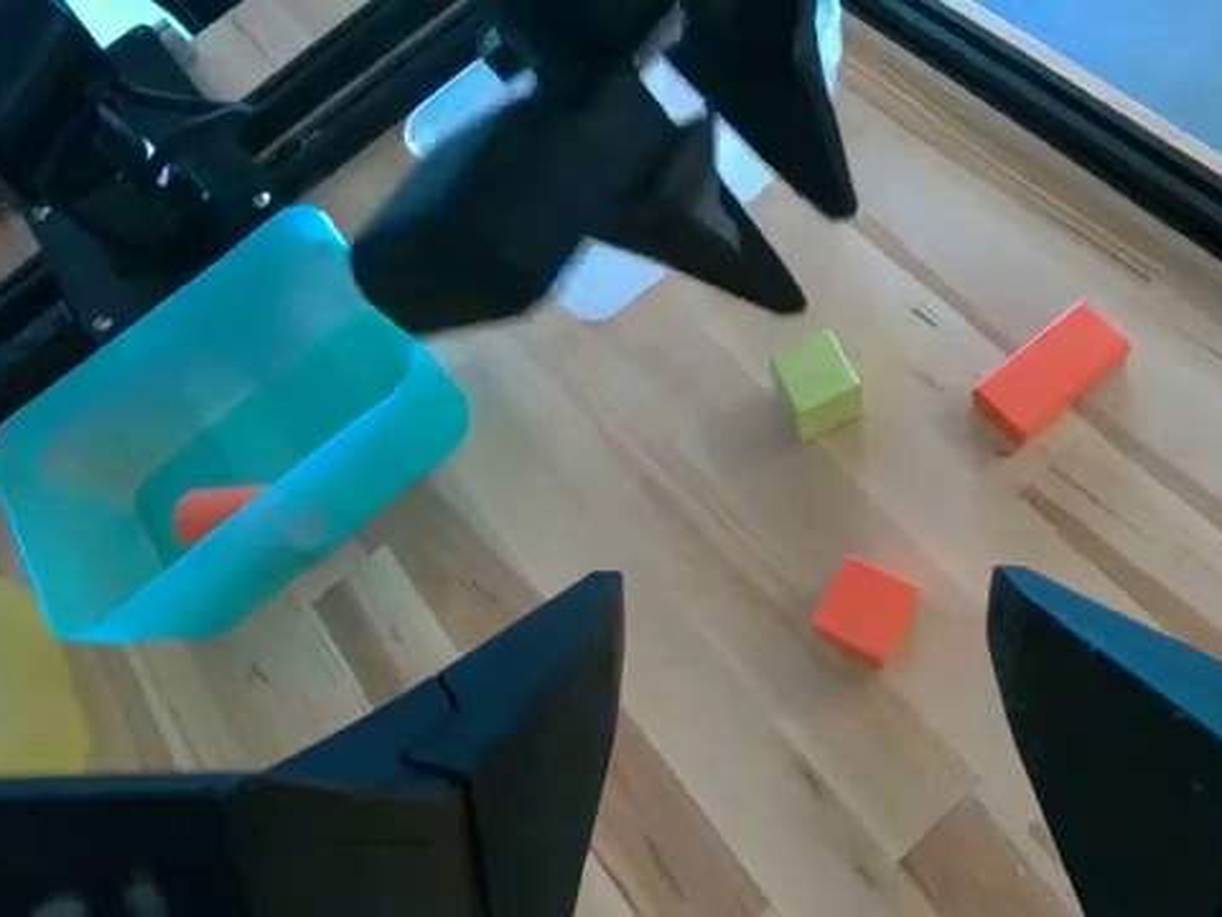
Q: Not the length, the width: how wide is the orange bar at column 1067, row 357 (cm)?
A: Maybe 3.0 cm.
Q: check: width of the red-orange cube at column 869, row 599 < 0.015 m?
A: no
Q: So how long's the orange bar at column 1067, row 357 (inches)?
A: Roughly 2.5 in.
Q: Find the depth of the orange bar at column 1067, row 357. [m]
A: 0.344 m.
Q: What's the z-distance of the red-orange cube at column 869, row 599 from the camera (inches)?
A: Maybe 12.2 in.
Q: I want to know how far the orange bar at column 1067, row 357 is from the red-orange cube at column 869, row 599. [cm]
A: I get 13.4 cm.
